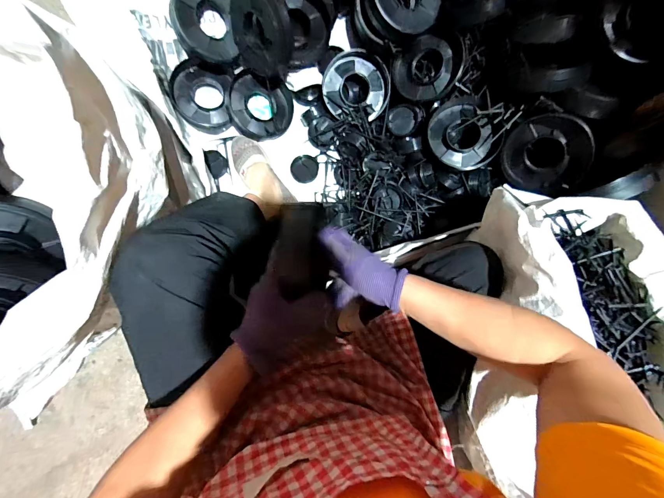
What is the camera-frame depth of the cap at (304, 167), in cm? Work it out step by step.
Edge pixels: (290, 169), (318, 169)
Physical size parallel to the image plane ~ 7.1 cm
Size in the image = 318 - 290 = 28 px
Focal length ~ 310 px
Depth = focal length * physical size / size in the image = 310 * 7.1 / 28 = 78.6 cm
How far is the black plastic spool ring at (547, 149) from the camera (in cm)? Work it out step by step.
Edge pixels: (500, 153), (595, 153)
Physical size parallel to the image plane ~ 19.4 cm
Size in the image = 595 - 500 = 95 px
Depth = focal length * physical size / size in the image = 310 * 19.4 / 95 = 63.3 cm
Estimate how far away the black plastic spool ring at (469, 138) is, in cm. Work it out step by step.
Edge pixels: (427, 138), (503, 138)
Physical size parallel to the image plane ~ 17.2 cm
Size in the image = 503 - 427 = 76 px
Depth = focal length * physical size / size in the image = 310 * 17.2 / 76 = 70.2 cm
